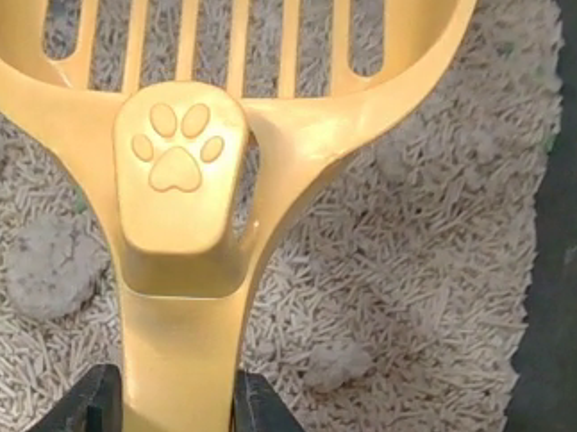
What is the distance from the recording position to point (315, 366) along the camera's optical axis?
24.5cm

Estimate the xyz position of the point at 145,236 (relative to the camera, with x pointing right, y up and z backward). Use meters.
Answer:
(-0.021, -0.003, -0.110)

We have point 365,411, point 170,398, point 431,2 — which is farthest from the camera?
point 365,411

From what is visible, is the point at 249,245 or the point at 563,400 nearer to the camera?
the point at 249,245

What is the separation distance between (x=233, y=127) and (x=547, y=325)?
164mm

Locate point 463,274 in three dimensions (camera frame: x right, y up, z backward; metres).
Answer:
(0.057, -0.020, -0.262)

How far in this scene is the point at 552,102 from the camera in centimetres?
27.1

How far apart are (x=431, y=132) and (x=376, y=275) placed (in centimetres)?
5.2

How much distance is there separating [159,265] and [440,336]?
16.1 centimetres

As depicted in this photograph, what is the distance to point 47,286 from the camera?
0.752 feet

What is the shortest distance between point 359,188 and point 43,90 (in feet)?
0.475

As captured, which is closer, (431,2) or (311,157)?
(311,157)

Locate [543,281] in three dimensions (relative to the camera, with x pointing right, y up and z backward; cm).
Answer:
(8.0, -2.1, -25.4)

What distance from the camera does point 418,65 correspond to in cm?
14.1

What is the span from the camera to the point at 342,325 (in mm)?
251

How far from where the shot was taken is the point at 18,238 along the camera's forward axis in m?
0.233

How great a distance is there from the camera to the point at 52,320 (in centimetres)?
23.5

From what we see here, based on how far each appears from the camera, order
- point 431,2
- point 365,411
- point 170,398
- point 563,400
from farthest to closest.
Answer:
point 365,411, point 563,400, point 431,2, point 170,398

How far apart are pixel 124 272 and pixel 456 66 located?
192mm

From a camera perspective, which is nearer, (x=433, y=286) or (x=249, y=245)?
(x=249, y=245)

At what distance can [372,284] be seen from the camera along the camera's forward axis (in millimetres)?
260

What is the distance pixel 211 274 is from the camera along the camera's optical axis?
0.117m

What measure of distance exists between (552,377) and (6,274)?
0.548 feet
